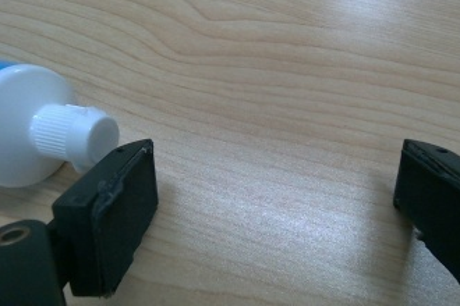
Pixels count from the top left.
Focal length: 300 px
### What is the length of the white cap at (74, 131) at its widest or tallest, whichever is longer? Answer in inches. No need to be exact. Leave out the unit.
1

### Please report the distance between the lens and the white cap at (74, 131). Answer in inches. No need to be exact. Leave out the unit.
3

